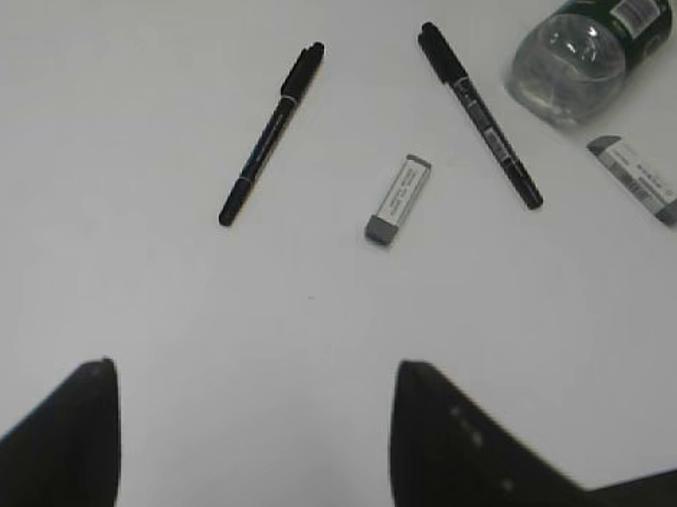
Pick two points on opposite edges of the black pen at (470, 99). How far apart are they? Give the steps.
Physical span ≈ 13.6 cm
Opposite edges: (422, 27), (540, 205)
Apparent span = √((540 − 422)² + (205 − 27)²) = 214 px
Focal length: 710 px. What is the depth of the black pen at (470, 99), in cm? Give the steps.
Depth = focal length × physical span / apparent span = 710 × 13.6 / 214 = 45.1 cm
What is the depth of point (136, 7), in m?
0.457
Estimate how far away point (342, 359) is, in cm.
35.2
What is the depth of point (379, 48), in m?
0.454
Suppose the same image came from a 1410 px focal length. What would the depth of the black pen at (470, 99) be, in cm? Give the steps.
Depth = focal length × physical span / apparent span = 1410 × 13.6 / 214 = 89.6 cm
